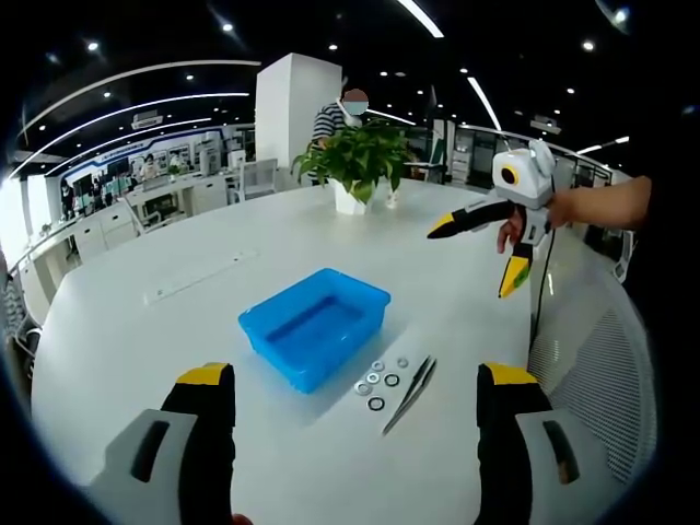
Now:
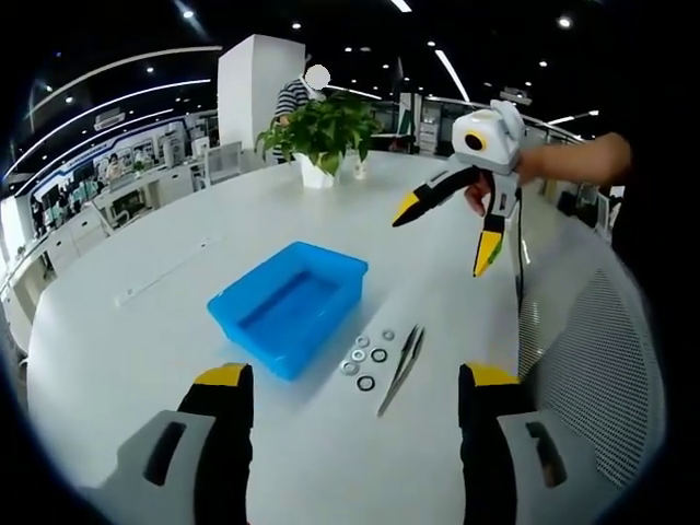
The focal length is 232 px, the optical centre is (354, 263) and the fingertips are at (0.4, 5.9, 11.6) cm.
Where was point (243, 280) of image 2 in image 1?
[274, 299]
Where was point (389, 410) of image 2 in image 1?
[395, 429]
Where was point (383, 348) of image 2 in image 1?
[396, 374]
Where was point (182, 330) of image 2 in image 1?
[209, 337]
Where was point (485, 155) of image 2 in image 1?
[517, 189]
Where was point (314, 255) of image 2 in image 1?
[341, 282]
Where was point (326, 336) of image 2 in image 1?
[345, 358]
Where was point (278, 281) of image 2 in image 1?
[306, 303]
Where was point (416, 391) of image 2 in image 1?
[422, 414]
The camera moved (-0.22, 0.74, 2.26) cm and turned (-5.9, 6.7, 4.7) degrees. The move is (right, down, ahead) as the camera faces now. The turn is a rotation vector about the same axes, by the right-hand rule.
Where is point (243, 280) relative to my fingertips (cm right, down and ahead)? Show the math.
Match in image 1: (274, 299)
Lens distortion: small
Without the rotation = (274, 299) rotated by (5.9, -6.7, -4.7) degrees = (246, 284)
Shift in y = 284 - 280 = 4 px, too small to triangulate
Depth by eye: about 25.6 cm
Right of the camera: about -13.4 cm
Down from the camera: about 2.1 cm
Offset = (right, down, depth) - fingertips = (-13.4, 2.1, 25.6) - (0.4, 5.9, 11.6) = (-13.8, -3.8, 14.0) cm
Would the fingertips close on that exact spot? no
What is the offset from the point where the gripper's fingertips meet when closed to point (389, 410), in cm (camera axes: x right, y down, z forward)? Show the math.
Match in image 1: (395, 429)
Lens distortion: too large to triangulate
Depth by eye: about 18.0 cm
Right of the camera: about 3.2 cm
Down from the camera: about 13.5 cm
Offset = (right, down, depth) - fingertips = (3.2, 13.5, 18.0) - (0.4, 5.9, 11.6) = (2.8, 7.6, 6.4) cm
Would the fingertips close on that exact spot? no
